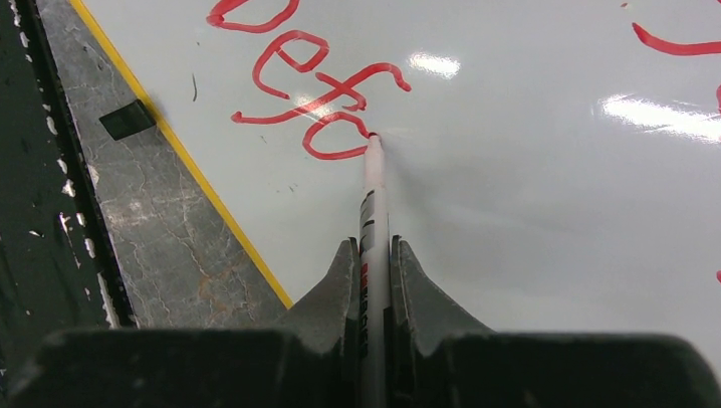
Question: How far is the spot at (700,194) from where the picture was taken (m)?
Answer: 0.144 metres

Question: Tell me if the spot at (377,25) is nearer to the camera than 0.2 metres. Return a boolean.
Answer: true

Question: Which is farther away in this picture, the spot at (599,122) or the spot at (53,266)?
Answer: the spot at (53,266)

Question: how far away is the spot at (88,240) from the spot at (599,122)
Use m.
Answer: 0.256 metres

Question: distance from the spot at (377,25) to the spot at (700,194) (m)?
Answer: 0.129 metres

